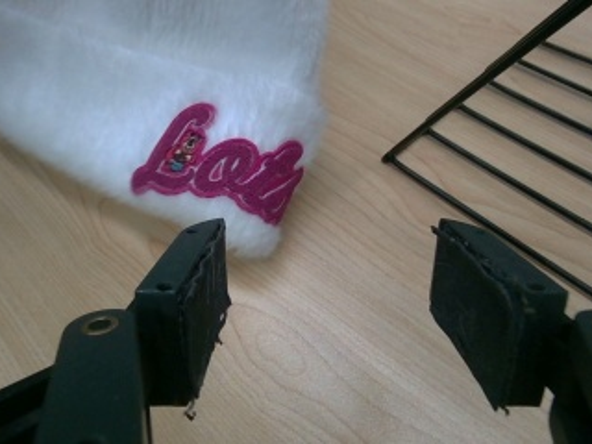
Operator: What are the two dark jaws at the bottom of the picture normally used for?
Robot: They are normally used for gripping and picking up objects.
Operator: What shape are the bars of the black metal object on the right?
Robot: They are thin, straight rods, many of them running parallel to each other.
Operator: How far away from the viewer does the point at <282, 69> sit, in centimetres? Digits only.
Robot: 17.6
Operator: How far is the point at <348, 332> from where the picture was taken, in centimetres? Digits only.
Robot: 17.5
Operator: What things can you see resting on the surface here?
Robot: A fuzzy white fabric item and a black wire rack.
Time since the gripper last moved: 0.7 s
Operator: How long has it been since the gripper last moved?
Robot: It has been 0.7 seconds since the gripper last moved.
Operator: Is the separation between the point at <217, 407> and the camera under 40 centimeters? Yes or no?
Robot: yes
Operator: Range to the pink lettering at <221, 167>, in centimetres? Digits only.
Robot: 17.4
